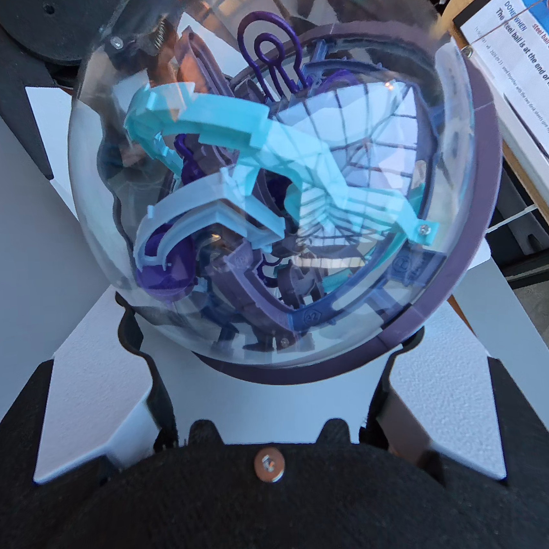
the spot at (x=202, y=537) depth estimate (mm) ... 40
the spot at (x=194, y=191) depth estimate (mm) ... 75
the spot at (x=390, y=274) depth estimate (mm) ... 82
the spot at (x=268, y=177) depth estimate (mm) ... 81
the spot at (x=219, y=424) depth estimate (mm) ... 182
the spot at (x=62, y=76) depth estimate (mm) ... 133
